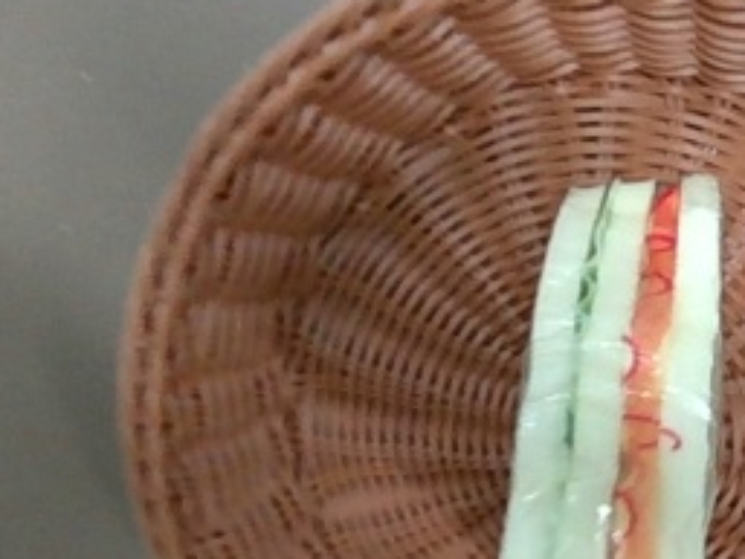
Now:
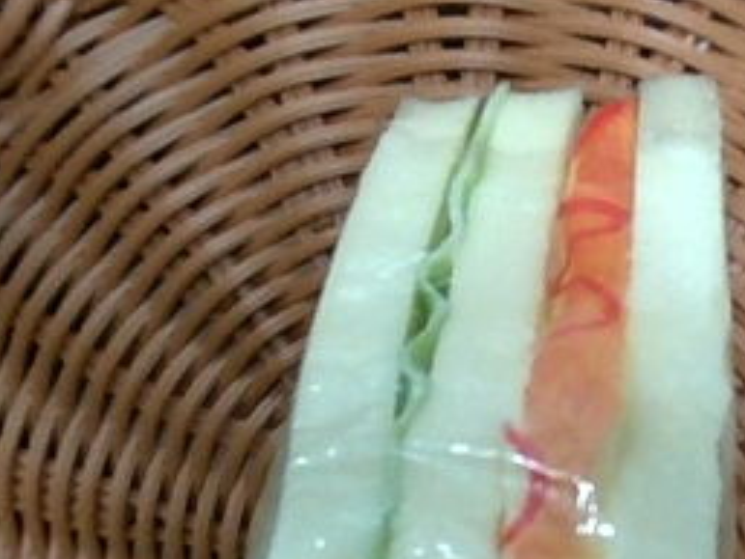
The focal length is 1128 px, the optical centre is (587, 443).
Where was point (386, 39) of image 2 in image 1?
[557, 154]
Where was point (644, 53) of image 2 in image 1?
[685, 157]
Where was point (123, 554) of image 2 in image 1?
[425, 418]
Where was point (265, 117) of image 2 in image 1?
[498, 195]
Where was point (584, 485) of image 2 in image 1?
[655, 356]
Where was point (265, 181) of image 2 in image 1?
[499, 226]
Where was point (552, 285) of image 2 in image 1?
[642, 275]
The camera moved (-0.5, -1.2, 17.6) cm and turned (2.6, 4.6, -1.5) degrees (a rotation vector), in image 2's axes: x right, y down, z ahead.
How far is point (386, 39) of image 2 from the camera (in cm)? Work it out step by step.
Match in image 1: (557, 154)
Lens distortion: small
Without the rotation = (557, 154) rotated by (-2.6, -4.6, 1.5) degrees = (474, 205)
Shift in y = 205 - 39 = 166 px
Pixels from centre = 205 - 443 = -238 px
Depth = (focal length · move down - pixels from centre · move ahead) / shift = (1128 · (-1.2) - (-238) · 17.6) / 166 = (-1353.6 - (-4188.8)) / 166 = 2835.2 / 166 = 17.1 cm
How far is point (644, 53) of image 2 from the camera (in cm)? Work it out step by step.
Match in image 1: (685, 157)
Lens distortion: small
Without the rotation = (685, 157) rotated by (-2.6, -4.6, 1.5) degrees = (600, 213)
Shift in y = 213 - 53 = 160 px
Pixels from centre = 213 - 443 = -230 px
Depth = (focal length · move down - pixels from centre · move ahead) / shift = (1128 · (-1.2) - (-230) · 17.6) / 160 = (-1353.6 - (-4048)) / 160 = 2694.4 / 160 = 16.8 cm
